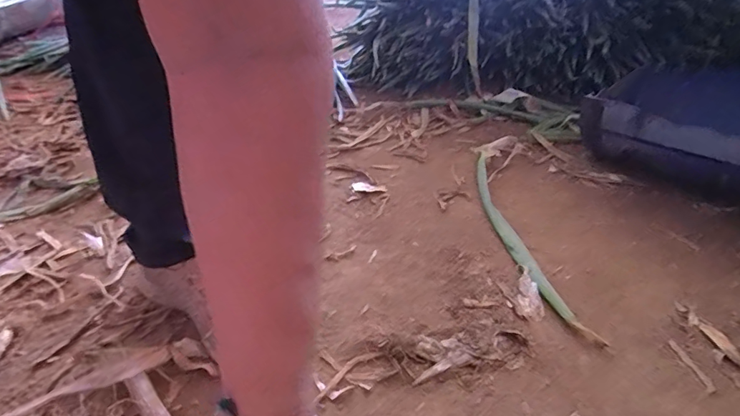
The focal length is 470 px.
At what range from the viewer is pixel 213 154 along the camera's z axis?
0.229 m

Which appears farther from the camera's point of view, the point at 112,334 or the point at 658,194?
the point at 658,194

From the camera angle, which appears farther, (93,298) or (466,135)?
(466,135)

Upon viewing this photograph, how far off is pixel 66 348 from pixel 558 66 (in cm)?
107.8

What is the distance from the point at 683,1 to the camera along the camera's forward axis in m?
1.047

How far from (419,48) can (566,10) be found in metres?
0.334

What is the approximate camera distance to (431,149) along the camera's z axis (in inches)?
35.47

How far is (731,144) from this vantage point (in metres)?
0.652

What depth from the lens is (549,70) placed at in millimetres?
1122

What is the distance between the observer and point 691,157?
0.714 meters

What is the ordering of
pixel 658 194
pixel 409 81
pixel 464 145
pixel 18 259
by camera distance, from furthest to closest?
pixel 409 81 > pixel 464 145 > pixel 658 194 > pixel 18 259

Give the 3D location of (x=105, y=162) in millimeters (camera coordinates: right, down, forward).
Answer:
(-263, -45, 469)

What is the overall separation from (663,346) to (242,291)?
491mm

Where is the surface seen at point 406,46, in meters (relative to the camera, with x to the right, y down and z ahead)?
(0.086, -0.383, 1.118)

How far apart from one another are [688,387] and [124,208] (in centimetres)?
60.6

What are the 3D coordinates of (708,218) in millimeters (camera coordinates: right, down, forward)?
(537, 16, 746)

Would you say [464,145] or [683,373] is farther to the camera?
[464,145]

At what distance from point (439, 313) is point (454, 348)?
0.190ft

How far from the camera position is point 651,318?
0.551m

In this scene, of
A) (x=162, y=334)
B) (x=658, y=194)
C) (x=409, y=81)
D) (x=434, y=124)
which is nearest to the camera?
(x=162, y=334)

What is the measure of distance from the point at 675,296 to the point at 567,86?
63.8 centimetres

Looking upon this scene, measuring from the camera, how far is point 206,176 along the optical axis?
23.4 centimetres

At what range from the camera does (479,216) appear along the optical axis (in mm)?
710
